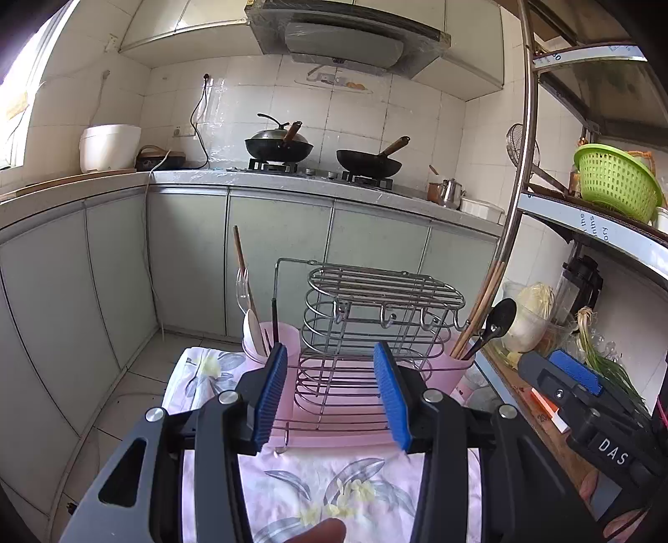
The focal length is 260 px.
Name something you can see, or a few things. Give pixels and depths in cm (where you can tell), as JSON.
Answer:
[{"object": "pink cup", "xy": [272, 338]}, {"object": "wire dish rack", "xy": [375, 317]}, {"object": "pink tray", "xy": [334, 438], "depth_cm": 29.0}]

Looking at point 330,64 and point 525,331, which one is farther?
point 330,64

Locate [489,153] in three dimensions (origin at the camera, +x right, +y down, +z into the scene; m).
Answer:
(0.819, -0.680, 1.036)

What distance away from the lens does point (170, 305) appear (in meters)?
1.006

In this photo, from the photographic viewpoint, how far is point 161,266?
3.035 feet

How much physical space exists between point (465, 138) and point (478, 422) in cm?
168.9

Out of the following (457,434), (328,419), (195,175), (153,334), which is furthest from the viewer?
(153,334)

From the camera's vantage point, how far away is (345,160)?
1.053m

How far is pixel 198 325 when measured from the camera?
3.469ft

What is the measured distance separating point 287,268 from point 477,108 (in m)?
1.423

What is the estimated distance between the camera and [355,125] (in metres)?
1.246

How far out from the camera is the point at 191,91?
1.043m

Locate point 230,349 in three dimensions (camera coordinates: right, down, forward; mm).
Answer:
(-465, 297, 1081)

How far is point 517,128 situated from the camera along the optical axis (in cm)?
43.4

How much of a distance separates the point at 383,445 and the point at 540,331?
0.417 metres

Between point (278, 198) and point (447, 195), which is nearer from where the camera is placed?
point (278, 198)

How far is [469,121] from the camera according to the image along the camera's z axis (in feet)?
3.885

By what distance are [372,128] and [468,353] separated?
137.9cm
